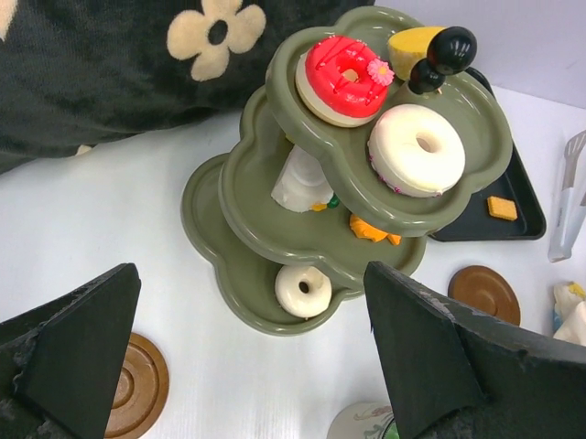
To move the white donut at (x=416, y=145) farther from the middle of the picture, which way would it have to go, left or right? right
Suppose the right side of the image were blacked out. Would the white donut at (x=416, y=145) be hidden? yes
